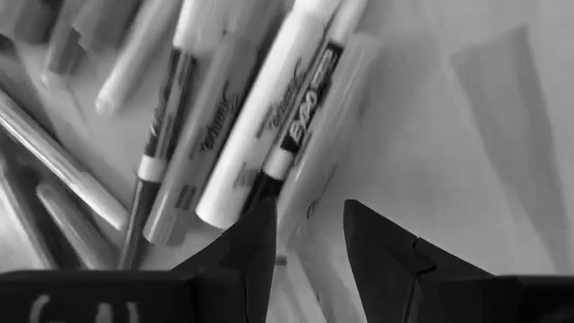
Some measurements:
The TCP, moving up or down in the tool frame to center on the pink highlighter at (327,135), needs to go twenty-seven millimetres up.
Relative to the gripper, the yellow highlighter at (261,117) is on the left.
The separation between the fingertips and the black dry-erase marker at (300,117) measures thirty-nine millimetres.
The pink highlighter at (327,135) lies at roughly one hundred thirteen millimetres from the camera.
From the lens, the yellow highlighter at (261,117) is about one hundred fifteen millimetres away.
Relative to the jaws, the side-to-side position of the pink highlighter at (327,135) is five millimetres to the right.
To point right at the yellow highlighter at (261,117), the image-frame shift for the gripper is up.
